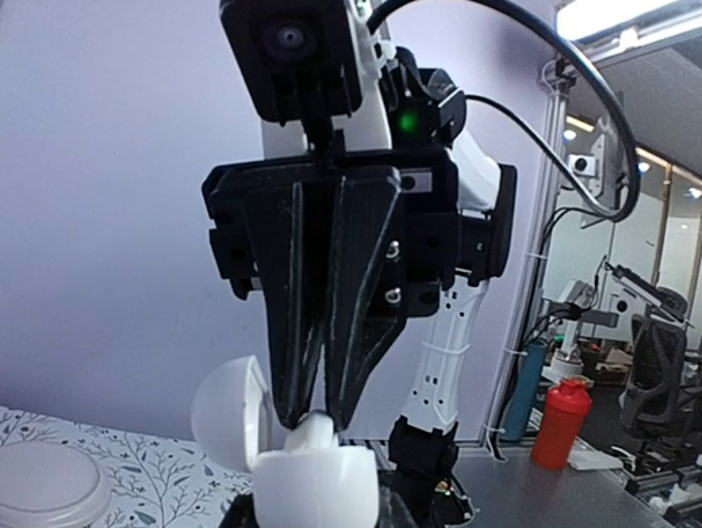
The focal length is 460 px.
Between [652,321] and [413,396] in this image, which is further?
[652,321]

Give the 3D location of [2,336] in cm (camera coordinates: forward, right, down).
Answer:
(61.7, -58.7, 11.9)

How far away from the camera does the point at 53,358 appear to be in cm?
64.3

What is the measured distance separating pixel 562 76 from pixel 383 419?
69.8cm

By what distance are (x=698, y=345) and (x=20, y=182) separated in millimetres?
4257

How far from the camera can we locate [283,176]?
16.6cm

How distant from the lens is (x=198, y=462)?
60.3 cm

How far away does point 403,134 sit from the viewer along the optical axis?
0.28 m

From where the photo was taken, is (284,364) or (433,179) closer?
(284,364)

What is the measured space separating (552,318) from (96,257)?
2.675 feet

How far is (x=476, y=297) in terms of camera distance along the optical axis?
0.51 meters

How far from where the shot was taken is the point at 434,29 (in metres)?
0.73

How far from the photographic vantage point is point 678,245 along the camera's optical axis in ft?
12.79

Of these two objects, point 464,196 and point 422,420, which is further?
point 422,420

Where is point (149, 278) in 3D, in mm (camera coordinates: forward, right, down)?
(671, -313, 21)

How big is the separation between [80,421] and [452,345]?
621 mm

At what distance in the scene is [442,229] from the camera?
0.18 metres

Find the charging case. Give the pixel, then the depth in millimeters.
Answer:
[315,493], 70 millimeters
